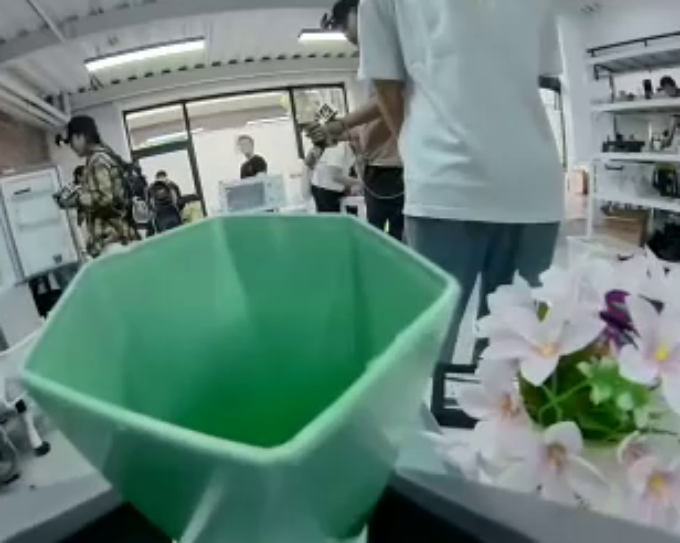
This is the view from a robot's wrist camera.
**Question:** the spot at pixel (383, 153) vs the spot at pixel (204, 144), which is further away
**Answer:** the spot at pixel (204, 144)

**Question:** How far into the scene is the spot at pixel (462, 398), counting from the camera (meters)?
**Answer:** 0.24 meters

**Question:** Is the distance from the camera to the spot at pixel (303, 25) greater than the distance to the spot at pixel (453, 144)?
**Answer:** yes

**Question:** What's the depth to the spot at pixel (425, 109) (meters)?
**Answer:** 0.68 meters

